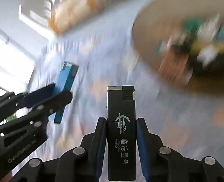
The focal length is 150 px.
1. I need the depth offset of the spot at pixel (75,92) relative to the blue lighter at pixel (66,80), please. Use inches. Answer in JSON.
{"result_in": 7.7}
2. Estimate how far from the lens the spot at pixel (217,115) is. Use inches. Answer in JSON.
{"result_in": 8.3}
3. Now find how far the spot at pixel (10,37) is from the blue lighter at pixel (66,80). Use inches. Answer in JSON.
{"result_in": 42.2}
